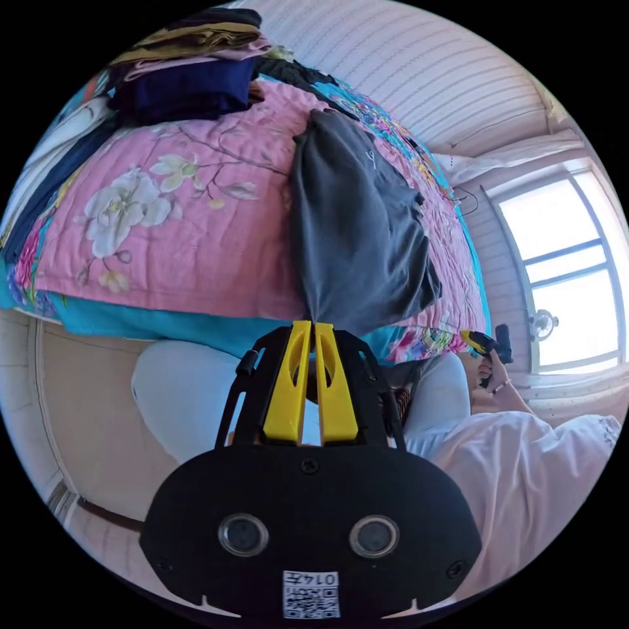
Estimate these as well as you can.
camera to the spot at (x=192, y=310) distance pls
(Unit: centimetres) 23.2 centimetres.
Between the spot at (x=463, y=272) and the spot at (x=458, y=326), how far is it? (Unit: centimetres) 45.0 centimetres.
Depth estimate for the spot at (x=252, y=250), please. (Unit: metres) 0.263 metres.
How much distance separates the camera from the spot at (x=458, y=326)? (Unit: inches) 27.1 inches.
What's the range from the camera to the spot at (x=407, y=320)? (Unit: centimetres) 46.2 centimetres.
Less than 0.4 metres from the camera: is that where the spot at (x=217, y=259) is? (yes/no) Yes.
